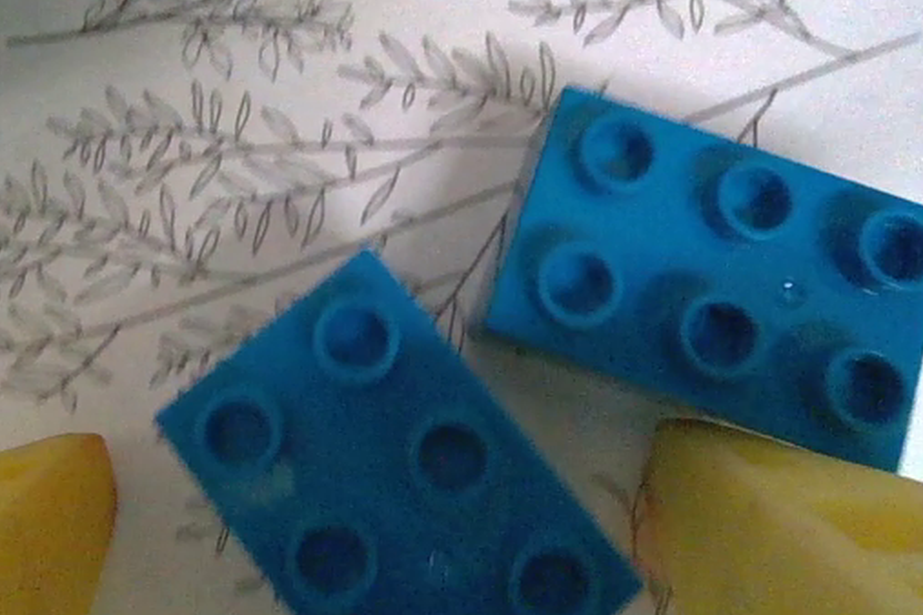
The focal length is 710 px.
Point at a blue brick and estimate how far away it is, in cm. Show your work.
Position in the image: (363, 464)
Edge pixels: (280, 596), (507, 416)
Apparent span = √((507 − 280)² + (596 − 416)²) = 290 px
Actual span ≈ 3.1 cm
Depth = focal length × actual span ÷ apparent span = 710 × 3.1 ÷ 290 = 7.6 cm
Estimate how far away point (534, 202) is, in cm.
8.3
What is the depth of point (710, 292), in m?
0.076
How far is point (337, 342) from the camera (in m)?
0.080
